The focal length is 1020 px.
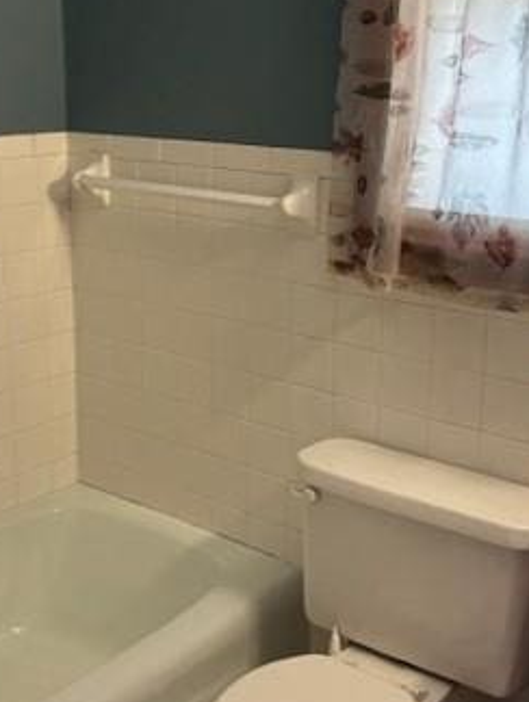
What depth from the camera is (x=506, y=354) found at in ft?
6.42

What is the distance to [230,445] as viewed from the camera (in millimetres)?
2447

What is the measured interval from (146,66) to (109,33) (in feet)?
0.46

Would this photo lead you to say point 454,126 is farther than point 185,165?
No

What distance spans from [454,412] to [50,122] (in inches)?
49.1

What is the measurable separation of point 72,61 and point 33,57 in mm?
100

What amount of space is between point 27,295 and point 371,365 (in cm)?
93

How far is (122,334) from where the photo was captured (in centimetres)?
259

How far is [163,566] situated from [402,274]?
40.6 inches

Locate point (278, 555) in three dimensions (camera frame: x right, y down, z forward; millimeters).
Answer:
(33, 480, 2416)

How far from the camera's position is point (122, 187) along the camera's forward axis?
2397 mm

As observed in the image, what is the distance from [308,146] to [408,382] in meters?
0.54

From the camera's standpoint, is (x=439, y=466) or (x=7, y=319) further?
(x=7, y=319)

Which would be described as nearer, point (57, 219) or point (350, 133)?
point (350, 133)

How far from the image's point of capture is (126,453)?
2.67 m

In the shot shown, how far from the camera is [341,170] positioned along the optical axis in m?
2.01

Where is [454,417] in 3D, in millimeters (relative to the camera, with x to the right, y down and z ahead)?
(379, 131, 2054)

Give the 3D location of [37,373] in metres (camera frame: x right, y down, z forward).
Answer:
(-0.58, 0.06, 2.62)

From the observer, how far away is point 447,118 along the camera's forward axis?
1.82m

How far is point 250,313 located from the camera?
2.32m

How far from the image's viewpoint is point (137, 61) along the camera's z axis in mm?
2380
